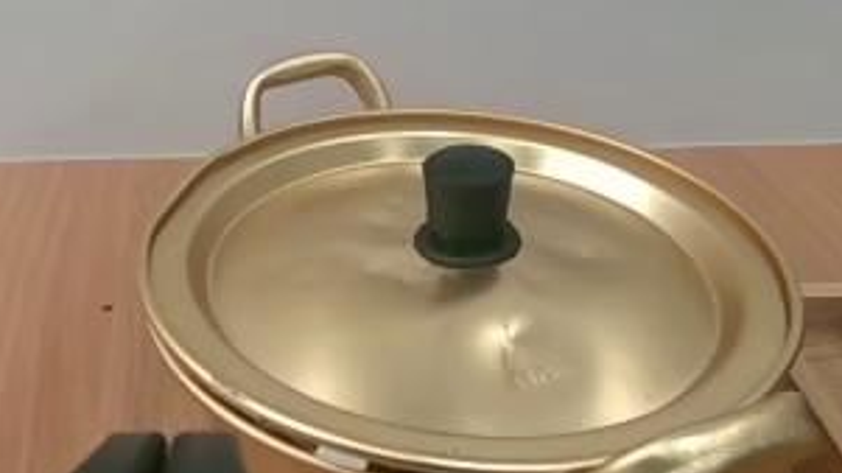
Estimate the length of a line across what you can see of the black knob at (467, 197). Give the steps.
Physical size ~ 3.1 cm
Edge pixels: (467, 146), (467, 267)
Size in the image = 267 - 146 = 121 px
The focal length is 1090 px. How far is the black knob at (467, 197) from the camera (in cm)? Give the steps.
Depth = focal length * physical size / size in the image = 1090 * 3.1 / 121 = 27.9 cm
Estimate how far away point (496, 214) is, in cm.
27.9
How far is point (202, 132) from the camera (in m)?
0.496
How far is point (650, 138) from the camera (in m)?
0.507
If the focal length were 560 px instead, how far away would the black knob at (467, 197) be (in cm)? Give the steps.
Depth = focal length * physical size / size in the image = 560 * 3.1 / 121 = 14.3 cm
